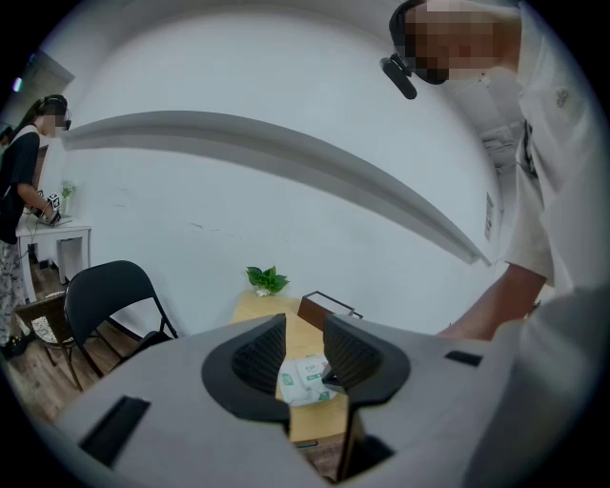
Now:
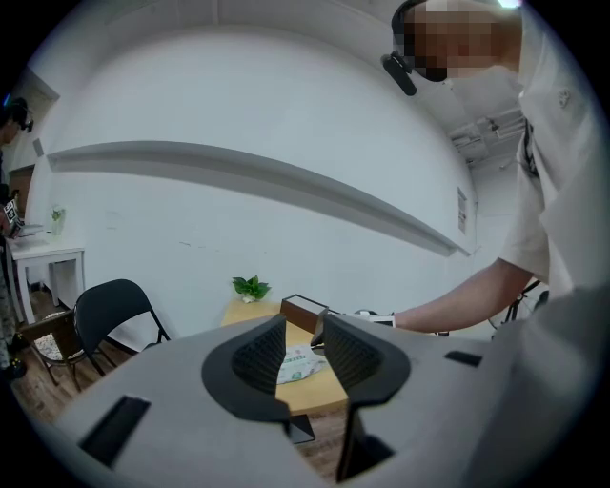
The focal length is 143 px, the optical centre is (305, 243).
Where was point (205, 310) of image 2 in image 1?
[213, 301]
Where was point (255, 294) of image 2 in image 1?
[271, 288]
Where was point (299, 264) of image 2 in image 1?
[321, 257]
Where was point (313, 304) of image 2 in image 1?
[335, 304]
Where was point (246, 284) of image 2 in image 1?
[261, 275]
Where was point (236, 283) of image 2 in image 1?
[251, 273]
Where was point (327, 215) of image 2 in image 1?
[355, 204]
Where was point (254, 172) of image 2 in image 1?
[277, 149]
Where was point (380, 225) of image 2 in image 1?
[409, 220]
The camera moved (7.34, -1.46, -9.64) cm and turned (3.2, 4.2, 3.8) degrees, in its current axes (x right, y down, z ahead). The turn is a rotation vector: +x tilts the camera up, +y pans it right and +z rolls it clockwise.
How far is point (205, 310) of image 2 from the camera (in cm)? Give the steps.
Same point in image 1: (213, 301)
Lens distortion: too large to triangulate
Depth by eye ≈ 71.7 cm
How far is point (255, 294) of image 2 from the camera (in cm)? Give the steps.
Same point in image 1: (271, 288)
Lens distortion: small
Corrected for the turn = (271, 288) rotated by (-3.2, -4.2, -3.8) degrees = (262, 301)
Shift in x = 262 - 255 = 7 px, too small to triangulate
Depth by eye ≈ 77.2 cm
